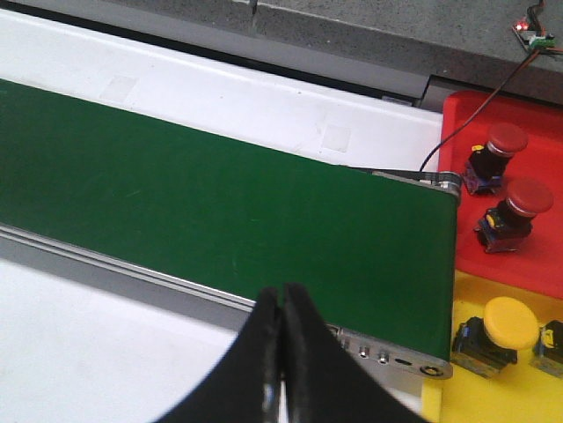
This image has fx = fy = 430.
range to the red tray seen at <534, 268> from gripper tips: 395 mm.
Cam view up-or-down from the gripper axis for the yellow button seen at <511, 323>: Down.
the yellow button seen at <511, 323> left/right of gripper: Right.
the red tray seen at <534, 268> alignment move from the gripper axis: 243 mm right / 139 mm down.
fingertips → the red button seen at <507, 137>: 386 mm.
